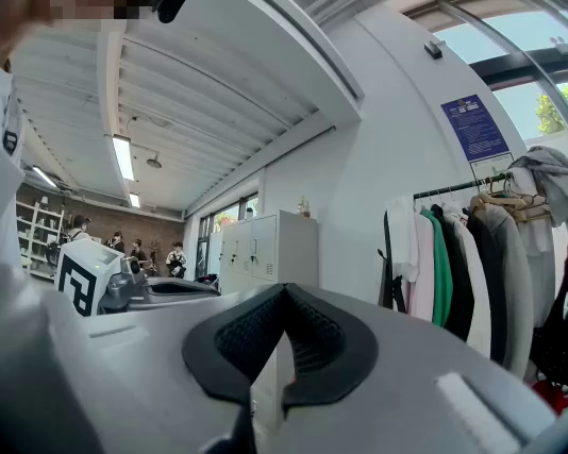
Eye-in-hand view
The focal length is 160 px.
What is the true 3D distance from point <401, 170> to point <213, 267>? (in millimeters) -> Measured point to point, point <401, 170> and point <213, 267> are 3546 mm apart.
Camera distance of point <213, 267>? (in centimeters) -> Along the camera's viewing axis, point <213, 267> is 327.6 cm out.
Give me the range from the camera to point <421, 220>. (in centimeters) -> Seen from the camera, point <421, 220> lies at a depth of 49.6 cm.
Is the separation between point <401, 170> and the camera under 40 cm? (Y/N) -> N
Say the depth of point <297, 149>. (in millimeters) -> The camera is separated from point <297, 149> by 1594 mm.
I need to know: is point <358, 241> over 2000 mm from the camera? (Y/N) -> N
